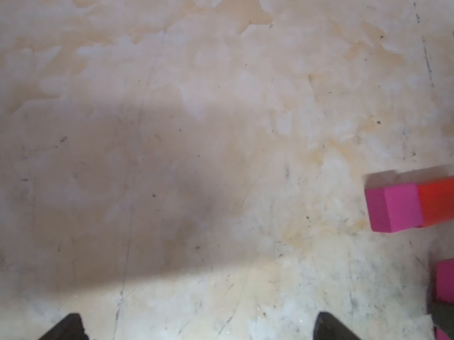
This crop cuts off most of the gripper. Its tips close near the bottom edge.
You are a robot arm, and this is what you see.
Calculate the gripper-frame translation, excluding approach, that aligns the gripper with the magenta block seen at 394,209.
right 13.8 centimetres, up 0.2 centimetres

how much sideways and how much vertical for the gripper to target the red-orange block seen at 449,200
right 18.9 centimetres, up 0.1 centimetres

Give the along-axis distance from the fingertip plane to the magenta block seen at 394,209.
8.1 centimetres

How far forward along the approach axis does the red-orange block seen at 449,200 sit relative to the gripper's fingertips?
9.4 centimetres

